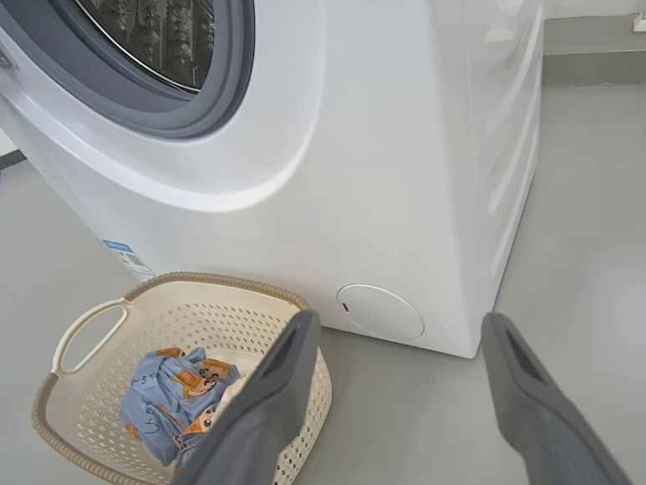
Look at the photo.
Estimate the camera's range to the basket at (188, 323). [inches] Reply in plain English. The estimated depth of the basket at (188, 323) from the camera is 22.8 inches.
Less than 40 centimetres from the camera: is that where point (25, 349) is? no
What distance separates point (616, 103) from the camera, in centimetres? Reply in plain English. The distance from the camera to point (616, 103) is 76.3 centimetres.
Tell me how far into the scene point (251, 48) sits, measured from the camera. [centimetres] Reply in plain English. The camera sees point (251, 48) at a depth of 32.0 centimetres.
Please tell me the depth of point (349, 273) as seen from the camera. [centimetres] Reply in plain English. The camera is separated from point (349, 273) by 43.3 centimetres.
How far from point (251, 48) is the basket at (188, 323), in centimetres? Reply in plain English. The distance separating the basket at (188, 323) and point (251, 48) is roughly 38.0 centimetres.
